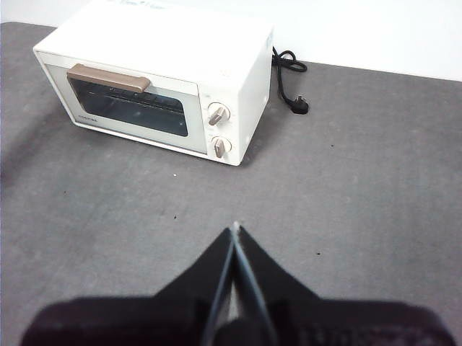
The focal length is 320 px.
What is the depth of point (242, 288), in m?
0.104
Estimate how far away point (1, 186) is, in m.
0.605
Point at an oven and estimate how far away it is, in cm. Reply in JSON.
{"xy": [165, 50], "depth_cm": 52.0}
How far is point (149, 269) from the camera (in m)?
0.508
